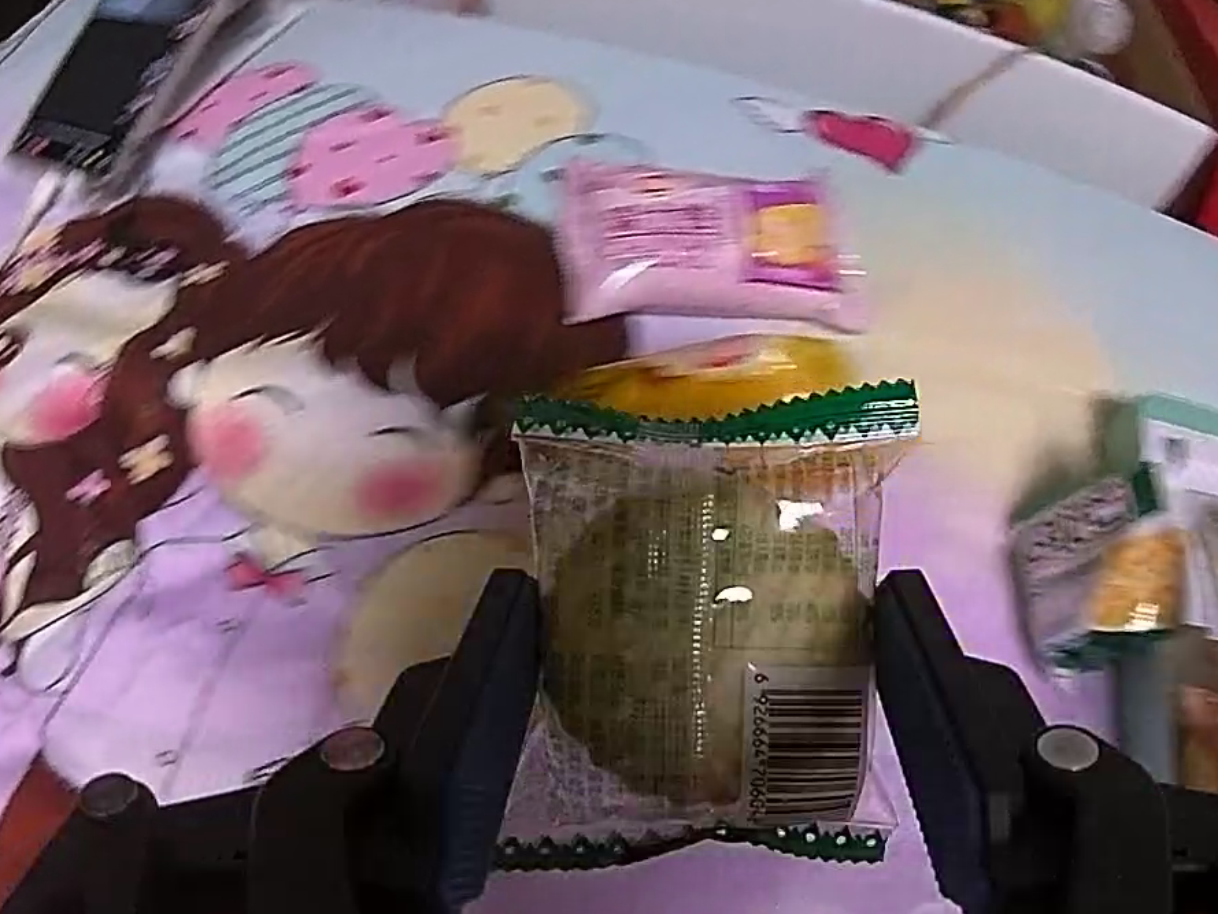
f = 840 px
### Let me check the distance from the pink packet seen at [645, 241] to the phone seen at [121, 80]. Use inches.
Straight line: 9.4in.

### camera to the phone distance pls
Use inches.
Looks like 10.9in.

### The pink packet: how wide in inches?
Maybe 1.9in.

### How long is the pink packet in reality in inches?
It measures roughly 3.9in.

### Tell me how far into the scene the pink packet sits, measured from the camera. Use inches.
Somewhere near 10.7in.

